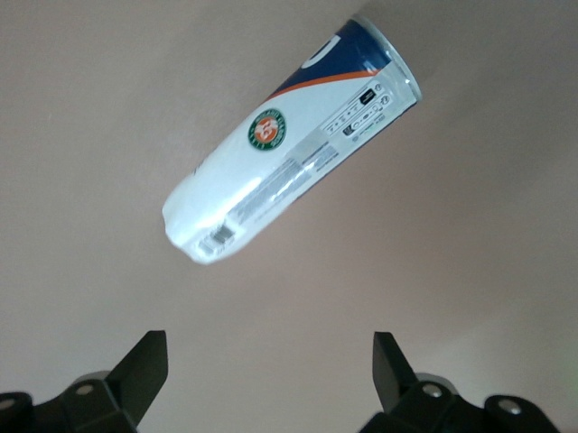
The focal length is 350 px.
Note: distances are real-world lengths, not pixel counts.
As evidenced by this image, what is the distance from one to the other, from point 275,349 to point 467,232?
0.248m

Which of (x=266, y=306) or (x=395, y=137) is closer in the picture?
(x=395, y=137)

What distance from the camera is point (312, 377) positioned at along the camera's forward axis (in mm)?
431

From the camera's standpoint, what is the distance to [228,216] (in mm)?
260

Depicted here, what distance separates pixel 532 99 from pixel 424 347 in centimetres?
28.2

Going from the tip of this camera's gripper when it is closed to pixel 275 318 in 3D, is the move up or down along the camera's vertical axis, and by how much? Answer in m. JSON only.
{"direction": "down", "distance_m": 0.048}

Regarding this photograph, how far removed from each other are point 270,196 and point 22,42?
9.20 inches

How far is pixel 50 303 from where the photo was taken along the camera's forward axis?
1.262ft

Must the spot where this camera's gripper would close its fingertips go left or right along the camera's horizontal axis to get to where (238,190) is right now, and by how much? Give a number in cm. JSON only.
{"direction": "left", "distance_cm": 2.8}

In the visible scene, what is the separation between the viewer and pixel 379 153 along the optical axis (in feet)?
1.021

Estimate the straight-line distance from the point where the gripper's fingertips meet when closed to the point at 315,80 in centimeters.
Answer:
16.6

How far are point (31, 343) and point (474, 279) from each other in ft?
1.671

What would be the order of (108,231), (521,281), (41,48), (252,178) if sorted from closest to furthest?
(252,178)
(41,48)
(108,231)
(521,281)

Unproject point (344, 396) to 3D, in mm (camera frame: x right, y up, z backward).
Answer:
(67, -225, -445)

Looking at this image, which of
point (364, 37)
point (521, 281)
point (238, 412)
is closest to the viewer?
point (364, 37)

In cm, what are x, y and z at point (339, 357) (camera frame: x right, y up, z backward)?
(5.6, -16.4, -41.6)

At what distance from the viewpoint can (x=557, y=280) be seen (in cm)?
36.8

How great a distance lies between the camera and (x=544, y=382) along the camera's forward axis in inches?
17.12

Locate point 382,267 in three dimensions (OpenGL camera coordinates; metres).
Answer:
(0.094, -0.049, -0.361)

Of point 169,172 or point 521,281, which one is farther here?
point 521,281

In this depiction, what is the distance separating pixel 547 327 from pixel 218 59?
44.8cm

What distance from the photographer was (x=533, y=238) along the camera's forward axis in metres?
0.347

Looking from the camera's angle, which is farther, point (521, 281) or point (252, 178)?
point (521, 281)

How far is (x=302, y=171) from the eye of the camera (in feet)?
0.804

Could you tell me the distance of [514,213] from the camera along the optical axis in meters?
0.335

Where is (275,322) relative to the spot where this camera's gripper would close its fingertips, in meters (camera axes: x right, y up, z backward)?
(-0.008, -0.053, -0.230)

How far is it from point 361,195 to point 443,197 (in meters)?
0.078
